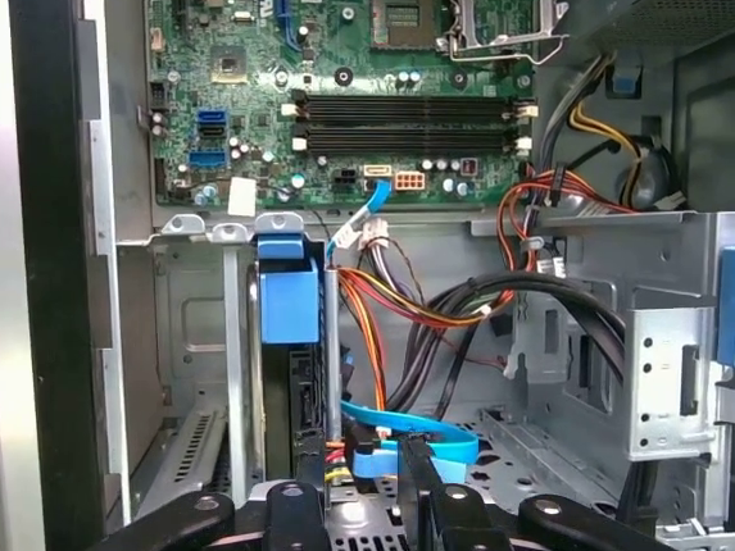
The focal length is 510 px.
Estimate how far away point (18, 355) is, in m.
0.334
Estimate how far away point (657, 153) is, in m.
0.350
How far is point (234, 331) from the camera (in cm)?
19.0
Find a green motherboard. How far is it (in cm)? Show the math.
Location: (303, 78)
Edges: (150, 84), (531, 84)
Size in pixels = 531 - 150 = 381 px
True size: about 24.3 cm
Distance from the camera = focal length * true size / size in pixels = 510 * 24.3 / 381 = 32.5 cm
